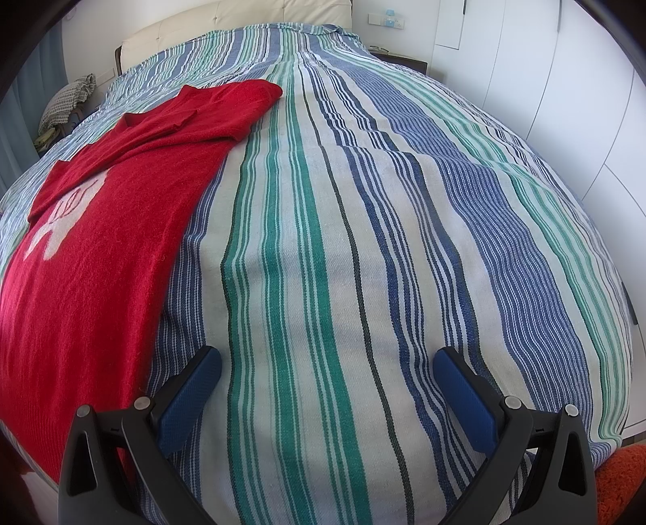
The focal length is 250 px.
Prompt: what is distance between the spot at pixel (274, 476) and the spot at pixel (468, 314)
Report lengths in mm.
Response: 111 mm

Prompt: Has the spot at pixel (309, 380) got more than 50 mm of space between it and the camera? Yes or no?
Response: yes

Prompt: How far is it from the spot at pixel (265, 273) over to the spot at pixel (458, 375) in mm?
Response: 95 mm

